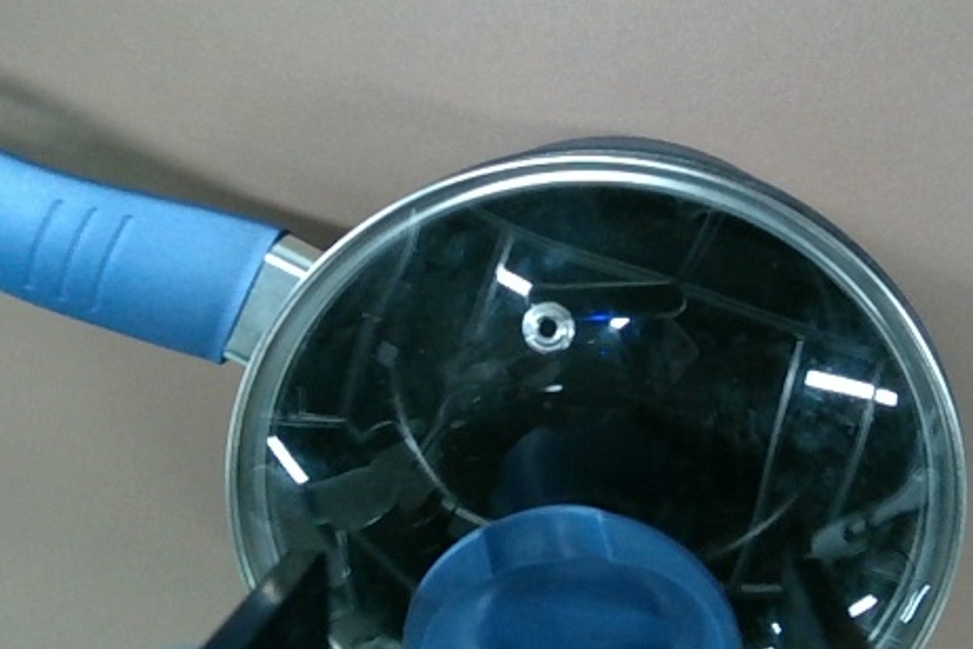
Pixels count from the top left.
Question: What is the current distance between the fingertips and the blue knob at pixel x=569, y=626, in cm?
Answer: 1.7 cm.

